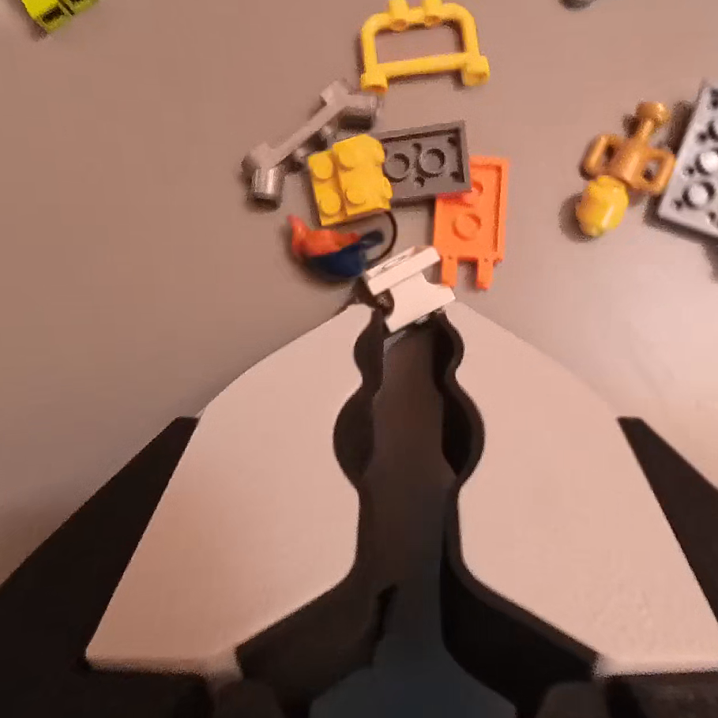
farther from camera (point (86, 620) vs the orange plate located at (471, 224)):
The orange plate located at (471, 224)
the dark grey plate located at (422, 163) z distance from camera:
14.1 cm
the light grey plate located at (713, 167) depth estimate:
13.9 cm
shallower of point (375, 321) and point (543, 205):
Point (375, 321)
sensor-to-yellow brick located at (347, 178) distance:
13.9 cm
